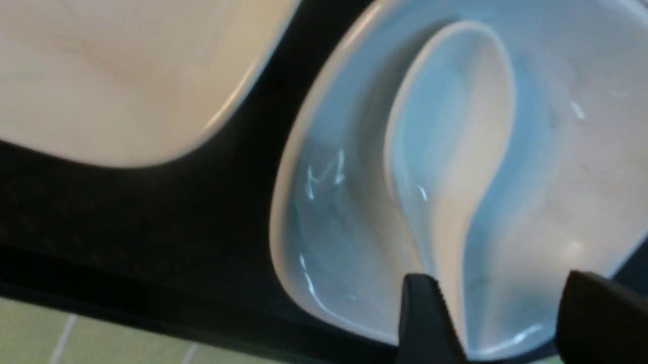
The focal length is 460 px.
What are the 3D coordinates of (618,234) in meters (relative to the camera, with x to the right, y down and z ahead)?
(0.110, 0.017, 0.177)

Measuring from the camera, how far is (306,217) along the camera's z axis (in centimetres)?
15.7

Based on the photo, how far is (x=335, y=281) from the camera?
16.6 cm

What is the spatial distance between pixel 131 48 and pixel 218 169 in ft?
0.148

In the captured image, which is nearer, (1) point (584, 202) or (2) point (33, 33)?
(2) point (33, 33)

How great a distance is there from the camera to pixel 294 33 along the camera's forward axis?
0.458 ft

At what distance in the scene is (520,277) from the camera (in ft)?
0.601

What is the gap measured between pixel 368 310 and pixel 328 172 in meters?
0.055

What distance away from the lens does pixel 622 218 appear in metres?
0.176

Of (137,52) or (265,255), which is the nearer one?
(137,52)

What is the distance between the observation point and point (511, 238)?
0.599 feet

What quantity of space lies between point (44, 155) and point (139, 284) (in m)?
0.055

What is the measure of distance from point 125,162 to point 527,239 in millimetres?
147

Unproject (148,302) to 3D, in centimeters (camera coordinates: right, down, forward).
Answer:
(-6.9, 4.2, 17.1)

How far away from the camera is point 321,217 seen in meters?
0.160

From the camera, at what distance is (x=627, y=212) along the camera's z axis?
0.575ft

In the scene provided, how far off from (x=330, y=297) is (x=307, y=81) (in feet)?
0.248

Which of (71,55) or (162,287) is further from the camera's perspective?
(162,287)

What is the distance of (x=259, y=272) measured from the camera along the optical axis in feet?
0.578

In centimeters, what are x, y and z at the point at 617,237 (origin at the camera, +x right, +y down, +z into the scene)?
(10.9, 1.8, 17.8)

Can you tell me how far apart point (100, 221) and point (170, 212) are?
0.023 metres
